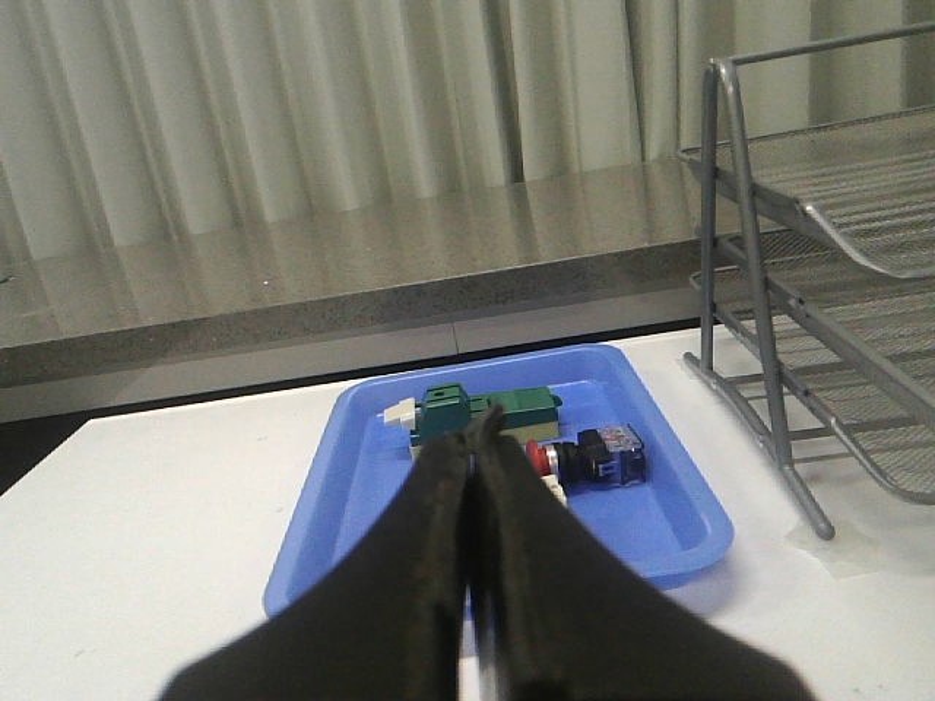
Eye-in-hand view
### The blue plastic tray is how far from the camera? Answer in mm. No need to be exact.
Approximately 438mm.

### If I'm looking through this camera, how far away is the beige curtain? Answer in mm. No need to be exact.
That's 1247mm.

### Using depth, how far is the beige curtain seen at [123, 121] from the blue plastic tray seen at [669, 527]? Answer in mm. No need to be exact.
I get 1178mm.

